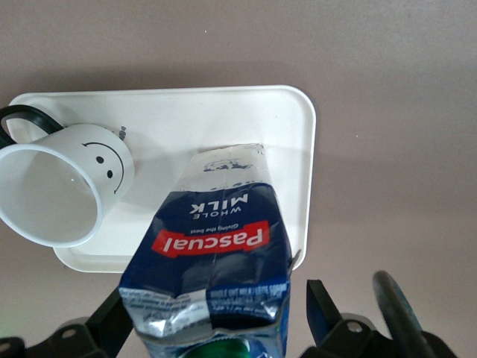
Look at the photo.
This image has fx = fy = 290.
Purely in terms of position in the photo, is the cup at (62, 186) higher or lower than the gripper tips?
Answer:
In the photo, the cup at (62, 186) appears higher than the gripper tips.
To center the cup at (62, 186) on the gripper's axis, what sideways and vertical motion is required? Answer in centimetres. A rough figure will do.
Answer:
You'd move 17 centimetres to the left and 4 centimetres up.
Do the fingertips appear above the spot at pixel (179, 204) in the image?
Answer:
No.
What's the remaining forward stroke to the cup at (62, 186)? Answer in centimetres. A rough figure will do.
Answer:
13 centimetres more.
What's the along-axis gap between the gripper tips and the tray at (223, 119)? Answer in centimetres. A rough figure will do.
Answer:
13 centimetres more.
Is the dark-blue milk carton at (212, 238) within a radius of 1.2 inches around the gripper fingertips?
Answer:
No.
